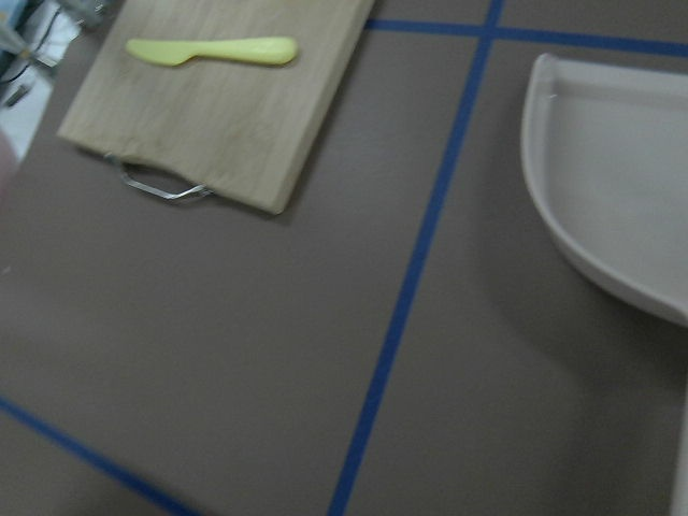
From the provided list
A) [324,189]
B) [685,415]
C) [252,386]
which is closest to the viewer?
[685,415]

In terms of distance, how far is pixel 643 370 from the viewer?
0.907 ft

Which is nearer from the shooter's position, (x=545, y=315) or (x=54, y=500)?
(x=545, y=315)

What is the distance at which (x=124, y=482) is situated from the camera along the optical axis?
1.179 ft

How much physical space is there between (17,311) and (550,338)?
0.444 m

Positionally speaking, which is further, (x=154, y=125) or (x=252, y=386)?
(x=154, y=125)

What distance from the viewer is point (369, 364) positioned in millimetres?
322

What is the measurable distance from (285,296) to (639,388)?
223 mm

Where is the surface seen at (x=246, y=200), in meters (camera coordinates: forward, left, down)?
(0.384, 0.075, -0.046)

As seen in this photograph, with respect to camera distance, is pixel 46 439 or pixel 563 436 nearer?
pixel 563 436

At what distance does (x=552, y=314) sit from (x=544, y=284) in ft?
0.062

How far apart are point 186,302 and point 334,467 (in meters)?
0.165

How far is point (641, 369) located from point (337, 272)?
19.1cm

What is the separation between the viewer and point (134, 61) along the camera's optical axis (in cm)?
47.0

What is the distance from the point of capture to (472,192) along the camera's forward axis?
33.3 cm

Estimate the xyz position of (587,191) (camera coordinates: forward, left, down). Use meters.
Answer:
(0.311, -0.151, -0.043)

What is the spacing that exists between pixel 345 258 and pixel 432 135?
0.347ft

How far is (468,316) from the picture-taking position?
0.310 meters

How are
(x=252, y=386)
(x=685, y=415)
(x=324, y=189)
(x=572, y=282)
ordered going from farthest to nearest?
1. (x=324, y=189)
2. (x=252, y=386)
3. (x=572, y=282)
4. (x=685, y=415)

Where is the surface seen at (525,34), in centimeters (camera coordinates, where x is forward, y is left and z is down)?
(35.2, -12.7, -15.9)

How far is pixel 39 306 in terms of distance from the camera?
1.449 ft

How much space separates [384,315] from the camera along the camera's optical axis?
328mm

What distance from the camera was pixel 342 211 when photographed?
1.172 ft
